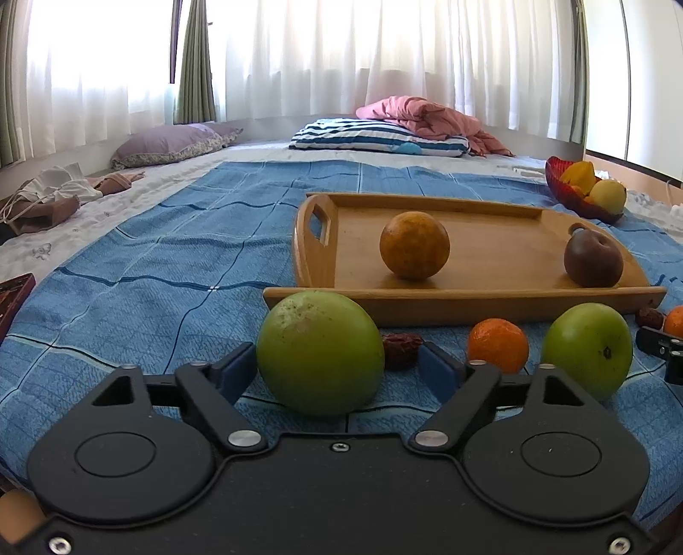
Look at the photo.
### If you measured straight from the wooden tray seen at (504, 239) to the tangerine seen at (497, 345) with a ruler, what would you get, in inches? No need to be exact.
They're about 9 inches apart.

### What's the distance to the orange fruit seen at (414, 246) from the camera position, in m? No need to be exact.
About 0.22 metres from the camera.

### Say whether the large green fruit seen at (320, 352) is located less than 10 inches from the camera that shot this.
yes

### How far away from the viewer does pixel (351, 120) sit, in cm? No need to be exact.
I'd say 128 centimetres.

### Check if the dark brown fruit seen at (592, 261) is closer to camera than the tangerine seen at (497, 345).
no

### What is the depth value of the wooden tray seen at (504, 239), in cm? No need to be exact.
Roughly 33 centimetres.

